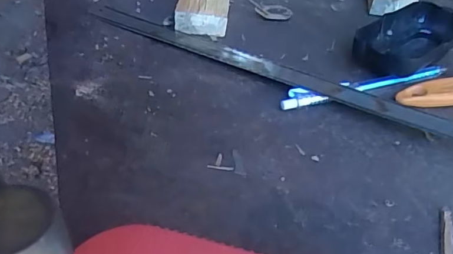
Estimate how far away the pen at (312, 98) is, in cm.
30.8
